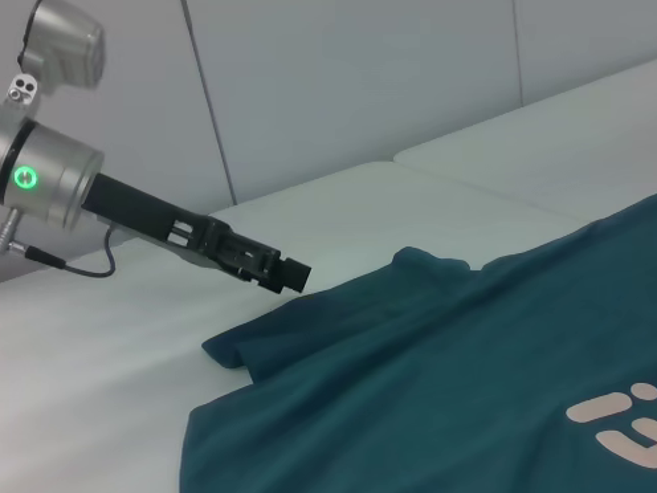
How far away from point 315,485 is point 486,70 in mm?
710

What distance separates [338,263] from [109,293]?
0.207 meters

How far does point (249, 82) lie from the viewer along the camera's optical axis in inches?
34.47

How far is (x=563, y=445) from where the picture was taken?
0.385 metres

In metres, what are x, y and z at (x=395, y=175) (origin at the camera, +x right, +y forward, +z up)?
(0.071, 0.850, 0.075)

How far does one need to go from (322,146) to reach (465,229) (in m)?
0.304

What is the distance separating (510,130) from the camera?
0.915 metres

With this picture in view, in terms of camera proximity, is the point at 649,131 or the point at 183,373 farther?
the point at 649,131

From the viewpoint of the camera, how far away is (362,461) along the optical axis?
1.328 ft

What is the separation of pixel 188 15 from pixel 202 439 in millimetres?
514

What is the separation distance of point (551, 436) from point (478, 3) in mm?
686

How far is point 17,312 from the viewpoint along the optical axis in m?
0.709

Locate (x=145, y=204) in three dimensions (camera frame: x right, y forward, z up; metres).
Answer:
(-0.111, 0.489, 0.025)

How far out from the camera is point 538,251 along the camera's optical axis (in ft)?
1.922

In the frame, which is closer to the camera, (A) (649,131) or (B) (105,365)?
(B) (105,365)

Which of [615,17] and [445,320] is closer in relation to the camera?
[445,320]

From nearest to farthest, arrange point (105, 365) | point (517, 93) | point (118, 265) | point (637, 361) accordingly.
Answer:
point (637, 361), point (105, 365), point (118, 265), point (517, 93)

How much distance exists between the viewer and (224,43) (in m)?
0.853

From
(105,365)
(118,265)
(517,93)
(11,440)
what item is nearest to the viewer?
(11,440)

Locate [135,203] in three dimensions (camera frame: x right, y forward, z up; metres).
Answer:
(-0.116, 0.486, 0.026)

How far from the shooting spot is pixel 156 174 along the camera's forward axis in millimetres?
865

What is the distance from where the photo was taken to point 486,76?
3.253 feet

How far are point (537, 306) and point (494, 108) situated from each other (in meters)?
0.541
